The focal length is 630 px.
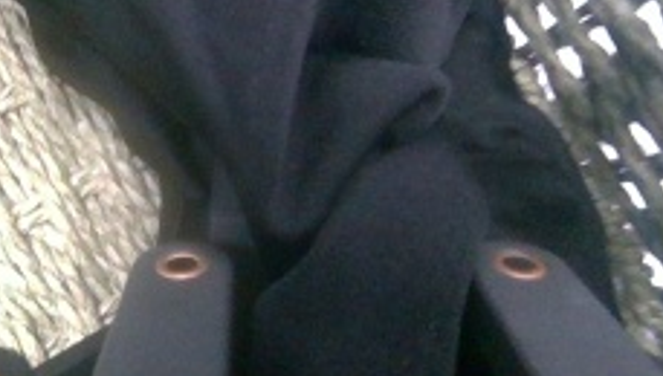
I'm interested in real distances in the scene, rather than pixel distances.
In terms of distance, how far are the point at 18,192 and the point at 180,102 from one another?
2.17 inches

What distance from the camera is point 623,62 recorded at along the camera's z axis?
0.381 ft

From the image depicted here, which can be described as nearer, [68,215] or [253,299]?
[253,299]

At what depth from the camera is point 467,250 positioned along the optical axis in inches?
3.02

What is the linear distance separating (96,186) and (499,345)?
89 millimetres

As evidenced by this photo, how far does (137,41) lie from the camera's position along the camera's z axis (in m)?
0.09

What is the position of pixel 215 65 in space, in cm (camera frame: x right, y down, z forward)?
(-1.6, -1.7, 8.6)

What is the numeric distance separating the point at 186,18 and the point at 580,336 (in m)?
0.06

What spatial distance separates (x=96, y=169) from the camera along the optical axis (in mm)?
127

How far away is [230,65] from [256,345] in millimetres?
38

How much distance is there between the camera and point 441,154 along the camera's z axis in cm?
8.6

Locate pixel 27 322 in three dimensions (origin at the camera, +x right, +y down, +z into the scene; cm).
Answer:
(-6.1, 2.7, 12.3)

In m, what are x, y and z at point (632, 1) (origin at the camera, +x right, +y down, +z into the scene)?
(0.048, -0.030, 0.105)

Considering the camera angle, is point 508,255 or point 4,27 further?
point 4,27

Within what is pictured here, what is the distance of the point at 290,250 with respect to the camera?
8.3 centimetres

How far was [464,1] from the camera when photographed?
10.8cm

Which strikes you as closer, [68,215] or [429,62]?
[429,62]

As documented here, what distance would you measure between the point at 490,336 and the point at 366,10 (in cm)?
4.8

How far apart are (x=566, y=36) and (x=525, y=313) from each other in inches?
2.71

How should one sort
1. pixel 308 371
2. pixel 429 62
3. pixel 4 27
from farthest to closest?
1. pixel 4 27
2. pixel 429 62
3. pixel 308 371

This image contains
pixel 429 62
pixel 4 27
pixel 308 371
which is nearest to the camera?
pixel 308 371

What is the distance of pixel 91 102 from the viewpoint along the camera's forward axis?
0.12m

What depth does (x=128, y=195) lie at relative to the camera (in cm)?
12.8
